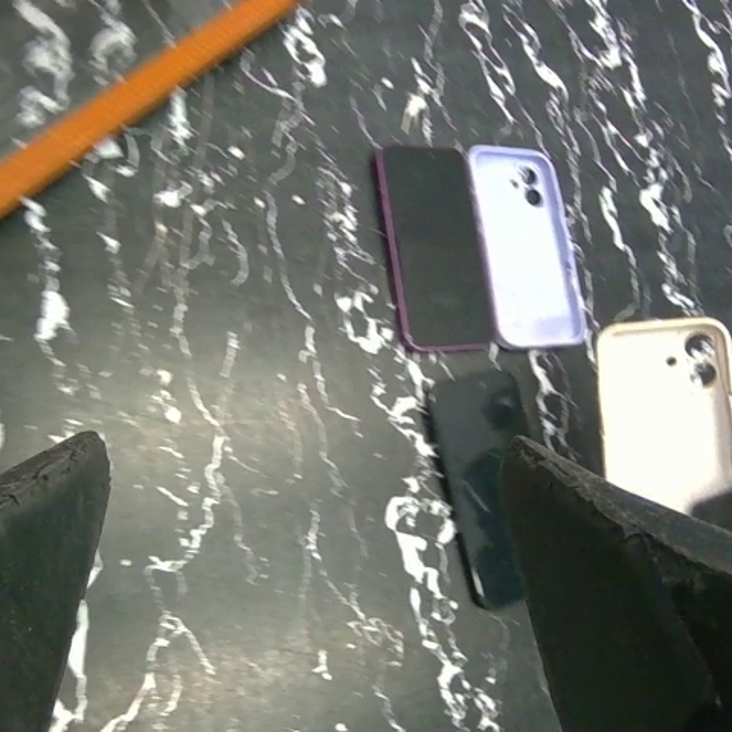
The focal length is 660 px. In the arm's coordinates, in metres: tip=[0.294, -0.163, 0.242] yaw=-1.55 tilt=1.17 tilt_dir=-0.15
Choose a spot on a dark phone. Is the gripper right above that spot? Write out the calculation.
Dark phone: pixel (426, 194)
Going straight down, the gripper lands at: (148, 506)
Offset right in the image ≈ 0.172 m
Offset up in the image ≈ 0.216 m
Image right, in the arm's axes = (cos(yaw), sin(yaw)) = (cos(-1.55), sin(-1.55)) = (0.021, -1.000)
Image up, in the arm's axes = (-sin(yaw), cos(yaw)) = (1.000, 0.021)
Move = offset right × image right + offset up × image up = 0.172 × (0.021, -1.000) + 0.216 × (1.000, 0.021) = (0.220, -0.167) m
New position = tip + move = (0.294, -0.163) + (0.220, -0.167) = (0.514, -0.330) m
Distance to move = √(0.220² + (-0.167)²) = 0.276 m
Lined up (within 0.02 m)? 0.276 ≥ 0.02, so no
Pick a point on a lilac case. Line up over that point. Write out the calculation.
Lilac case: pixel (537, 304)
Going straight down, the gripper lands at: (148, 506)
Offset right in the image ≈ 0.264 m
Offset up in the image ≈ 0.151 m
Image right, in the arm's axes = (cos(yaw), sin(yaw)) = (cos(-1.55), sin(-1.55)) = (0.021, -1.000)
Image up, in the arm's axes = (-sin(yaw), cos(yaw)) = (1.000, 0.021)
Move = offset right × image right + offset up × image up = 0.264 × (0.021, -1.000) + 0.151 × (1.000, 0.021) = (0.157, -0.261) m
New position = tip + move = (0.294, -0.163) + (0.157, -0.261) = (0.451, -0.424) m
Distance to move = √(0.157² + (-0.261)²) = 0.305 m
Lined up before the move (within 0.02 m)? 0.305 ≥ 0.02, so no
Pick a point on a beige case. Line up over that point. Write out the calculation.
Beige case: pixel (673, 438)
Going straight down, the gripper lands at: (148, 506)
Offset right in the image ≈ 0.307 m
Offset up in the image ≈ 0.046 m
Image right, in the arm's axes = (cos(yaw), sin(yaw)) = (cos(-1.55), sin(-1.55)) = (0.021, -1.000)
Image up, in the arm's axes = (-sin(yaw), cos(yaw)) = (1.000, 0.021)
Move = offset right × image right + offset up × image up = 0.307 × (0.021, -1.000) + 0.046 × (1.000, 0.021) = (0.052, -0.306) m
New position = tip + move = (0.294, -0.163) + (0.052, -0.306) = (0.346, -0.469) m
Distance to move = √(0.052² + (-0.306)²) = 0.310 m
Lined up before the move (within 0.02 m)? 0.310 ≥ 0.02, so no
